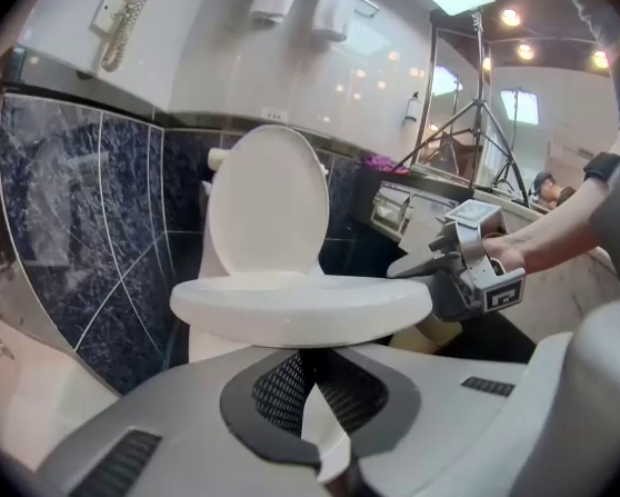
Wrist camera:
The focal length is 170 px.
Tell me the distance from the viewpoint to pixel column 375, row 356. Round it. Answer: I'd say 3 inches.
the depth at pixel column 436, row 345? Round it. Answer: It's roughly 19 inches from the lens.
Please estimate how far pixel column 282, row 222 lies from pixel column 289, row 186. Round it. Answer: Just about 4 inches.
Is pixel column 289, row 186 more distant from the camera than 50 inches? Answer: nope
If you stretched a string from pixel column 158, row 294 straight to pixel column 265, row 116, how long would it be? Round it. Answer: Best guess: 31 inches.
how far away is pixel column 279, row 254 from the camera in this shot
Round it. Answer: 20 inches.
